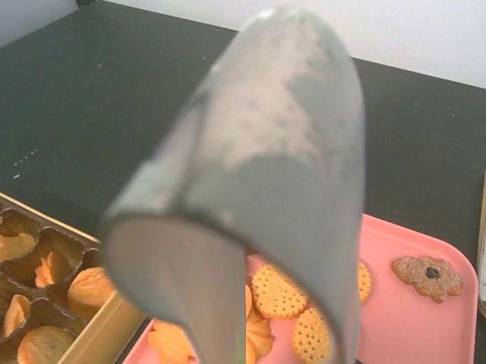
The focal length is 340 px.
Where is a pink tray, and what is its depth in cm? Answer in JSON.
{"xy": [417, 337], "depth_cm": 25.0}
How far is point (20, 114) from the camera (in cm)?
43.0
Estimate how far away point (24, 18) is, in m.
0.631
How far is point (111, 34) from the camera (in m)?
0.575
